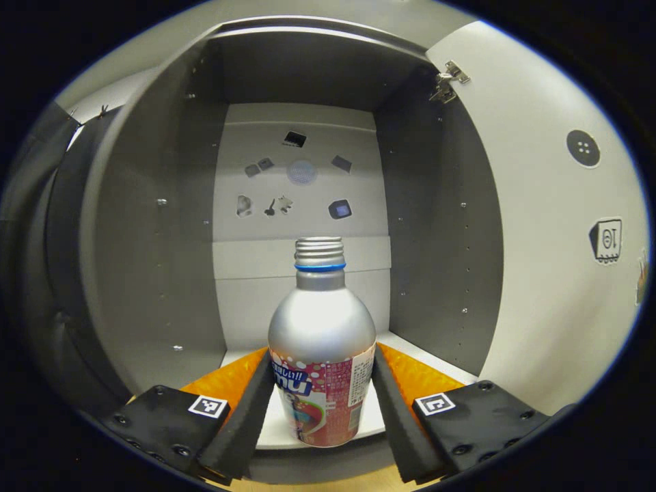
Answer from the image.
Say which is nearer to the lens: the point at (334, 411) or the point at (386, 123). Pretty sure it's the point at (334, 411).
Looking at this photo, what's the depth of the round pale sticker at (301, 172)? Around 41.6 cm.
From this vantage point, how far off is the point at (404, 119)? 34.3 cm or so.
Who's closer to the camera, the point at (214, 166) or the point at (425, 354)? The point at (425, 354) is closest.
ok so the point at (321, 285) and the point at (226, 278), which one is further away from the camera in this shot The point at (226, 278) is further.
